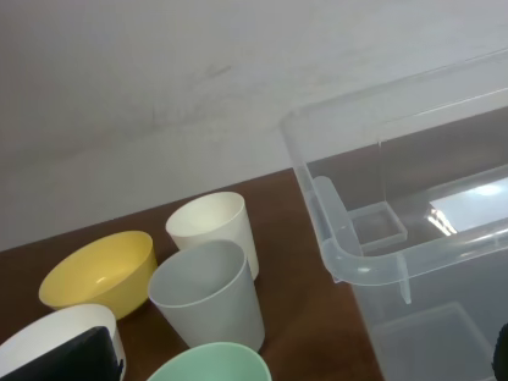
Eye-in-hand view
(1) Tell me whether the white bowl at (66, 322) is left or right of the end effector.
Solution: left
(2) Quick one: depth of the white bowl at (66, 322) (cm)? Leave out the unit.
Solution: 35.6
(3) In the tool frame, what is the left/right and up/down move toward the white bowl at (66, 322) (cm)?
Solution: 22.1 left, 18.0 down
